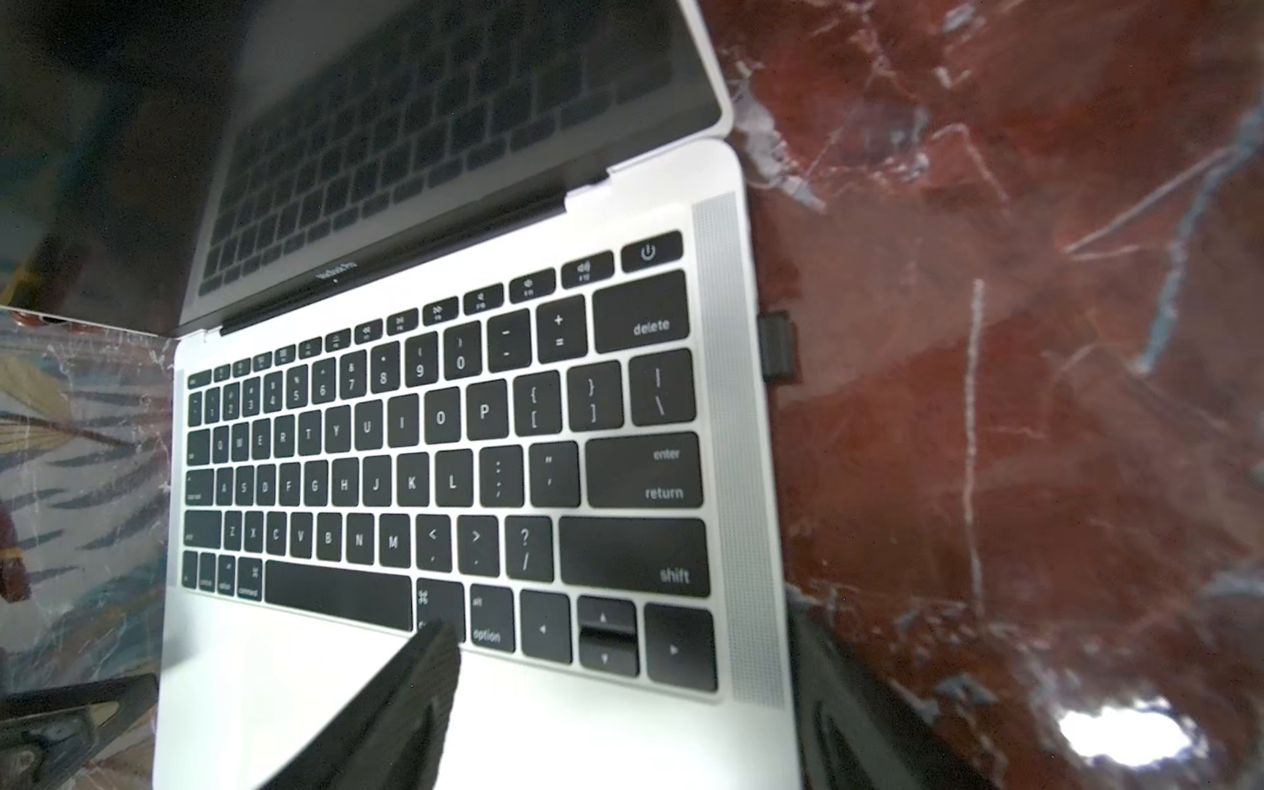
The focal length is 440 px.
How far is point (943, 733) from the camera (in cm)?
8.6
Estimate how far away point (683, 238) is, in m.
0.108
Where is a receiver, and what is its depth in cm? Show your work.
Position in the image: (777, 346)
Edges: (775, 311), (781, 383)
Size in the image = √((781 - 775)² + (383 - 311)²) = 72 px
True size ≈ 1.5 cm
Depth = focal length · true size / size in the image = 440 · 1.5 / 72 = 9.2 cm
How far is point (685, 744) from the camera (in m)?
0.100
